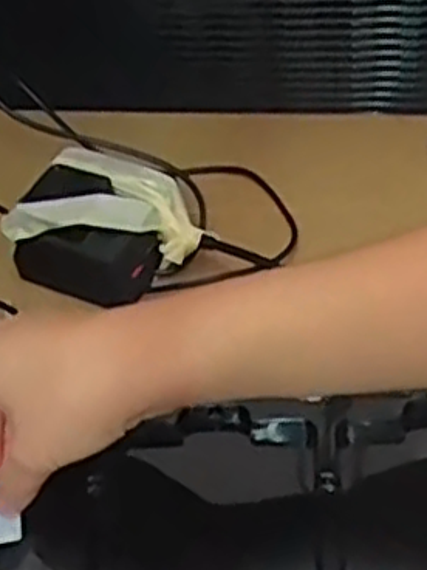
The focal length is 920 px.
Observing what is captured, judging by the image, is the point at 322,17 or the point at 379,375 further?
the point at 322,17

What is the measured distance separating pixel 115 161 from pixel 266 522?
216 mm

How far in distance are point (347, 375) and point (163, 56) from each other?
0.319 meters

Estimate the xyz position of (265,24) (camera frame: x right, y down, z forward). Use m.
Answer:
(0.033, -0.165, 0.574)

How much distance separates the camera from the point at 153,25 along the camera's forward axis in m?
0.592

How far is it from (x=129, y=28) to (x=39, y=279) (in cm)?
18.1

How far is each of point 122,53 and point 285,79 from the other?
11.0cm

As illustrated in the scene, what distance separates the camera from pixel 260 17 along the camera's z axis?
1.878 ft

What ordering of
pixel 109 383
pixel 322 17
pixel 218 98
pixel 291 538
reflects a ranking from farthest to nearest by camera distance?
pixel 218 98 → pixel 322 17 → pixel 291 538 → pixel 109 383

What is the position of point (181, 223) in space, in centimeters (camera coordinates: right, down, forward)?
(-1.8, -3.4, 51.1)

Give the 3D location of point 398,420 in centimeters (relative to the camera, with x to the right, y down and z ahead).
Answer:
(8.7, 6.3, 43.8)

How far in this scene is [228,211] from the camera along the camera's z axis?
56.2 centimetres

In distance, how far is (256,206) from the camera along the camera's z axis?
22.09 inches

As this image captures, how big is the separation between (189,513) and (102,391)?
141mm

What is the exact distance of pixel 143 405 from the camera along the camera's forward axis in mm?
358

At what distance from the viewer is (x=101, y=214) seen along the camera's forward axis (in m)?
0.495

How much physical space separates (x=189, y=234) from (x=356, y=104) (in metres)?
0.171

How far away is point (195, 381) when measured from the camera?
13.86 inches

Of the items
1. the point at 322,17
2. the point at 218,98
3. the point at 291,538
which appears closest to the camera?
the point at 291,538

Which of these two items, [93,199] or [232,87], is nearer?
[93,199]

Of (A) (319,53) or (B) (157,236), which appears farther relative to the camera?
(A) (319,53)

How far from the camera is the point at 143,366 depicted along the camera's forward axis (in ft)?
1.149

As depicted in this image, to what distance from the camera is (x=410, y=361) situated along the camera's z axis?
36.3 centimetres
